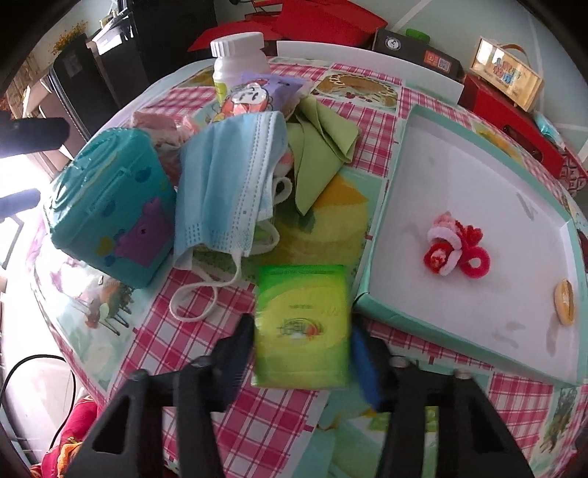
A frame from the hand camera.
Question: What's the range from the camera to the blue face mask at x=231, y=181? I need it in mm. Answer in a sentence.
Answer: The estimated depth of the blue face mask at x=231, y=181 from the camera is 112 millimetres.

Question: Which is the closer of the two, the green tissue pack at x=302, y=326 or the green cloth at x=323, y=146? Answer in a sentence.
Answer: Of the green cloth at x=323, y=146 and the green tissue pack at x=302, y=326, the one nearer the lens is the green tissue pack.

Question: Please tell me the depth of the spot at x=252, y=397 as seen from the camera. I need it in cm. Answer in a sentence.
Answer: The spot at x=252, y=397 appears at a camera distance of 10.5 centimetres.

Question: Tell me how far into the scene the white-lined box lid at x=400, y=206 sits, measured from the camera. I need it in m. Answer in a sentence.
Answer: From the lens, the white-lined box lid at x=400, y=206 is about 0.151 metres away.

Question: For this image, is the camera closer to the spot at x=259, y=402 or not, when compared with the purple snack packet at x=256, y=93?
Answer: yep

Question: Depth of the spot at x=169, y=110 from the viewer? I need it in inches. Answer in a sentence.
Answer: The spot at x=169, y=110 has a depth from the camera of 9.1 inches.

